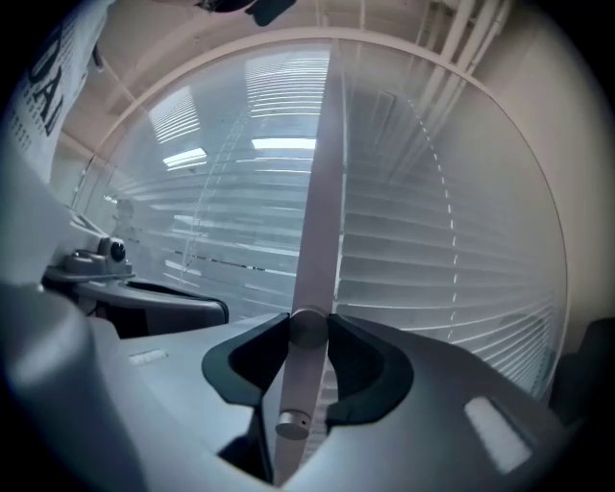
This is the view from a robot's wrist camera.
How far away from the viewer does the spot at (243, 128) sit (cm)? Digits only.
20.9
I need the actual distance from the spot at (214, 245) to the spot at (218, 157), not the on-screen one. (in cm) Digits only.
15.3
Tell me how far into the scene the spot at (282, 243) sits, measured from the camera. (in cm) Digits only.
15.7
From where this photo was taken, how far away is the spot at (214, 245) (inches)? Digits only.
6.4
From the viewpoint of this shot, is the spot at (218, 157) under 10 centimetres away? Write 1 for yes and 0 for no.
0
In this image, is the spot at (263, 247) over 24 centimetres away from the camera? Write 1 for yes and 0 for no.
0
